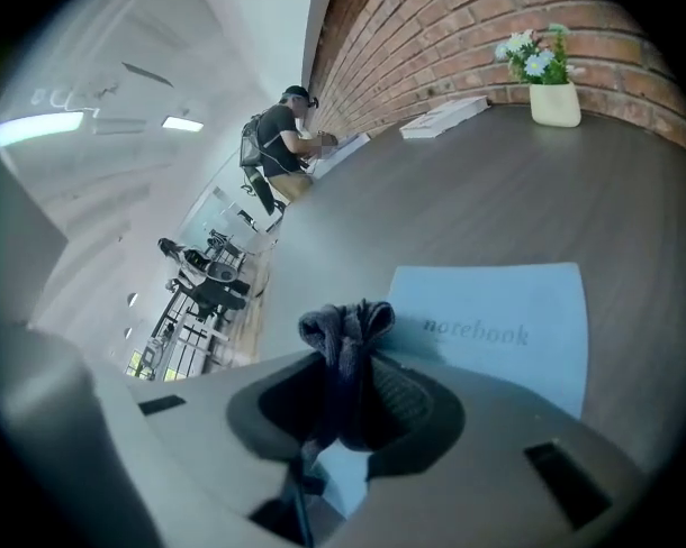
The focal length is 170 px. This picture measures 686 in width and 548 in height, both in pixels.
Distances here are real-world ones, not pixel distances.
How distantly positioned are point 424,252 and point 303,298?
0.184m

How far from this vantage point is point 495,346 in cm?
8.1

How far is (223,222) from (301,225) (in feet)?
16.682

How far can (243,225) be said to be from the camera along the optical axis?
4389 mm

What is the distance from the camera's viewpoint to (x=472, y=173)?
0.603ft

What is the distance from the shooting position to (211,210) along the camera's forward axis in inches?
151.64

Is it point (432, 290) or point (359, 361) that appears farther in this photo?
point (432, 290)

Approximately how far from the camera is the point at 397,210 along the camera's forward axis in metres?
0.242

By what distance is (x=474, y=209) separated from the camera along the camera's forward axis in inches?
6.10

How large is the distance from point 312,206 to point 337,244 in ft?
1.104

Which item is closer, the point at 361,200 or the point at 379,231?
the point at 379,231

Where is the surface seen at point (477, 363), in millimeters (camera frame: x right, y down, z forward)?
(84, 57, 83)

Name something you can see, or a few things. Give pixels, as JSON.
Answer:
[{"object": "notebook", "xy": [517, 320]}]

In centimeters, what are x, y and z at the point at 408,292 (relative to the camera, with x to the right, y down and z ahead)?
(5.9, 1.7, 14.6)

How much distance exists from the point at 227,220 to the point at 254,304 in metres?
3.345

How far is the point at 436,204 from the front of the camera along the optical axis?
0.644ft

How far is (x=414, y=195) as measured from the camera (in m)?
0.237
